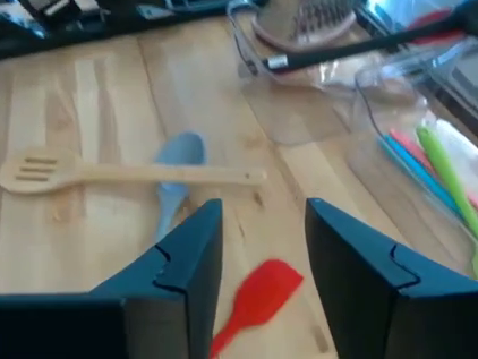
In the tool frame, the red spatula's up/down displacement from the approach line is 17.1cm down.
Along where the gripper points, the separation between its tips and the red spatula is 15.4cm.
